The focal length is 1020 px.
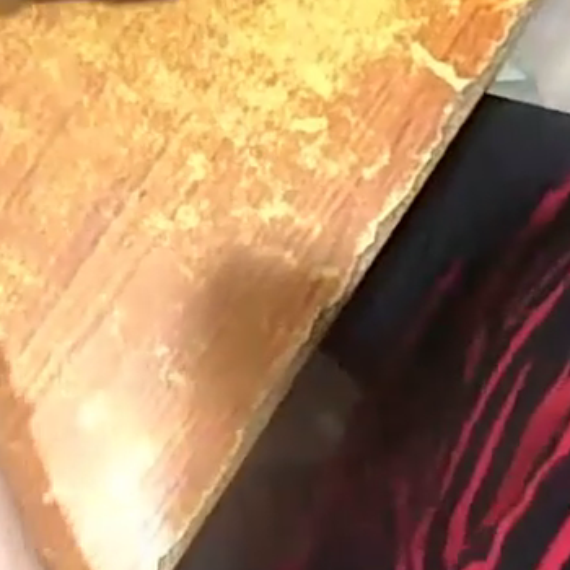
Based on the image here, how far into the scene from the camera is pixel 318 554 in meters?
0.465

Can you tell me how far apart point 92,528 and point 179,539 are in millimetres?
31

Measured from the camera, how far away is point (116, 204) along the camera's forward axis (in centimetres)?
38.5

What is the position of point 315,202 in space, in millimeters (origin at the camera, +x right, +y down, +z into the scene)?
(11, -31, 387)

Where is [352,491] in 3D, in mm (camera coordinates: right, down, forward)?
(30, 94, 476)

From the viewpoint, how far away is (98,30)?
1.313ft

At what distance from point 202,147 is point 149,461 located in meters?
0.120

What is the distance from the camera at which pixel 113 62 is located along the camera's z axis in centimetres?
39.7

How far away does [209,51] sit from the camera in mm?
397

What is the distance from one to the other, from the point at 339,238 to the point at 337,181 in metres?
0.023

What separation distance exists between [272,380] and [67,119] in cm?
13.0

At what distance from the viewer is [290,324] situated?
1.237 feet

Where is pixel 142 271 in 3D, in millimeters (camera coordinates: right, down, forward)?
(-54, -5, 379)

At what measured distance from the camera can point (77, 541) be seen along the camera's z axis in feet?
1.172

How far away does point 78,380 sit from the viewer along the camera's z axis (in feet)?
1.211

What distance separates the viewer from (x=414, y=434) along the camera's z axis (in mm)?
485
